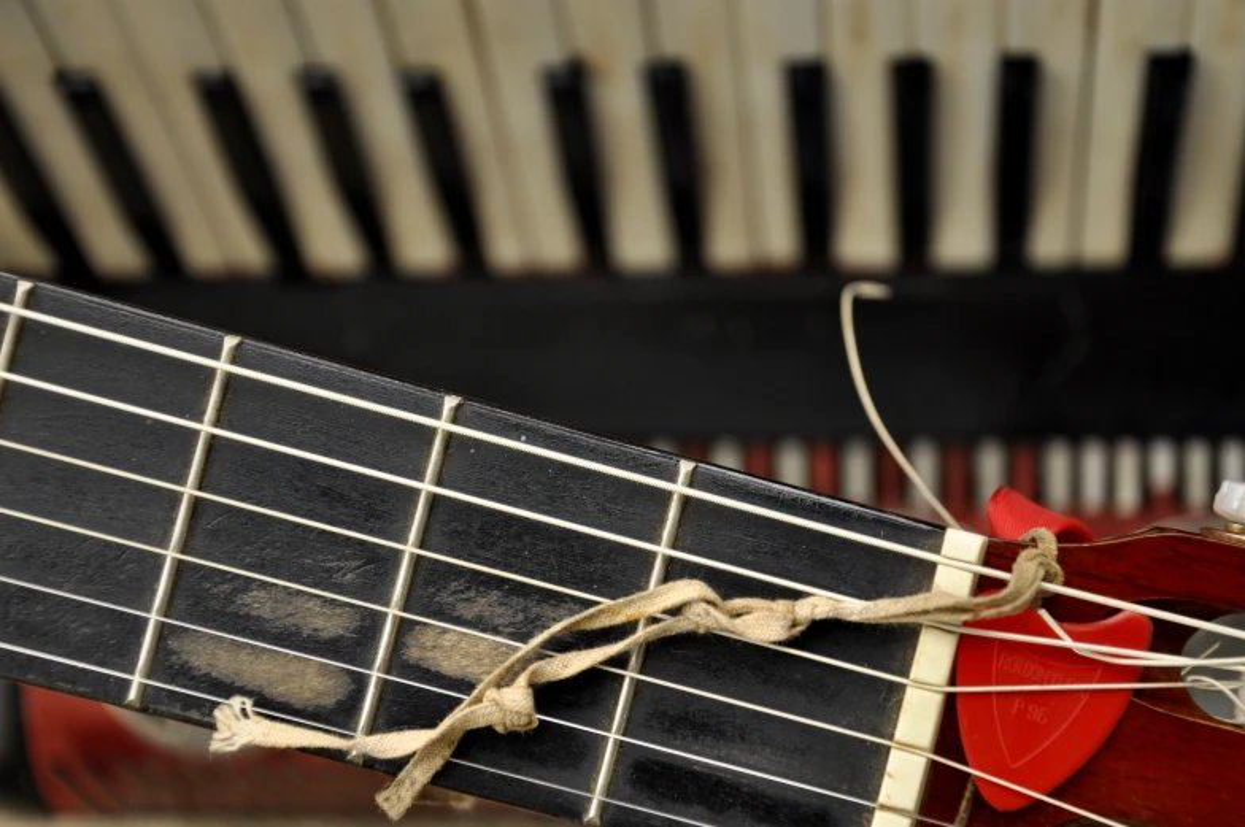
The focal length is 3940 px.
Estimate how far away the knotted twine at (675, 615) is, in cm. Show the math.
Edge pixels: (224, 749), (1046, 529)
Physical size: about 11.6 cm
Size in pixels = sqrt((1046 - 224)^2 + (749 - 529)^2) = 851 px
Distance from the camera = focal length * physical size / size in pixels = 3940 * 11.6 / 851 = 53.7 cm
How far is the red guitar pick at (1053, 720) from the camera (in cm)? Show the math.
Edge pixels: (1028, 610), (1026, 807)
Physical size: about 2.7 cm
Size in pixels = sqrt((1028 - 1026)^2 + (807 - 610)^2) = 197 px
Distance from the camera = focal length * physical size / size in pixels = 3940 * 2.7 / 197 = 54.0 cm
